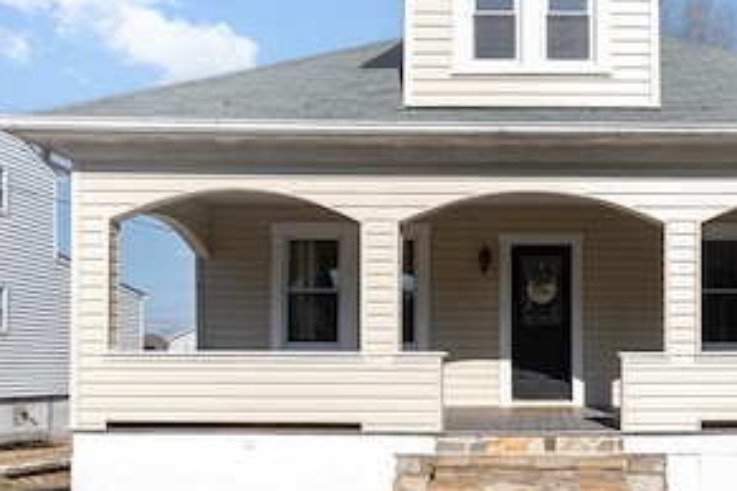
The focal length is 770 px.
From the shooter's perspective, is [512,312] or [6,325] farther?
[6,325]

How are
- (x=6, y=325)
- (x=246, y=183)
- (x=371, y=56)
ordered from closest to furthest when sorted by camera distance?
(x=246, y=183), (x=371, y=56), (x=6, y=325)

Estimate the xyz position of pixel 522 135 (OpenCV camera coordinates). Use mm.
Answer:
(1499, -1054, 7438)

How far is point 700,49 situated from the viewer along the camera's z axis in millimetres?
10194

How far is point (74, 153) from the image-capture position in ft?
27.8

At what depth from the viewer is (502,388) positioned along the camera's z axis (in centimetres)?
934

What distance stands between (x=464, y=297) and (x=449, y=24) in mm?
3152

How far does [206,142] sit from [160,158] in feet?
1.68

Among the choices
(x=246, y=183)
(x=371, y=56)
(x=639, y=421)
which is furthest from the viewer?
(x=371, y=56)

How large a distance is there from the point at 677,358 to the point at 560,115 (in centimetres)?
278

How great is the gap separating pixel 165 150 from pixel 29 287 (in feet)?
43.1

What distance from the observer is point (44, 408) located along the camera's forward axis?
19.9 meters

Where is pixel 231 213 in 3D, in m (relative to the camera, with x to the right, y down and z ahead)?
(-1.59, -0.34, 10.28)

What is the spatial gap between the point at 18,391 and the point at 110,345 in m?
12.3

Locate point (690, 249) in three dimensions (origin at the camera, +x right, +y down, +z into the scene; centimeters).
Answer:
(316, 0, 720)

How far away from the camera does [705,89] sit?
8396mm

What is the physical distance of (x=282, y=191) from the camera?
8079 millimetres

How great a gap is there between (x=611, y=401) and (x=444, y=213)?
3.14 m

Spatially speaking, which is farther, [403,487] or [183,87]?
[183,87]

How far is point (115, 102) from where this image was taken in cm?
867

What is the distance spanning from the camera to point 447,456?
7.17m

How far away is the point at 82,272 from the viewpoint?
825cm

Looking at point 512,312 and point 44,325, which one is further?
point 44,325
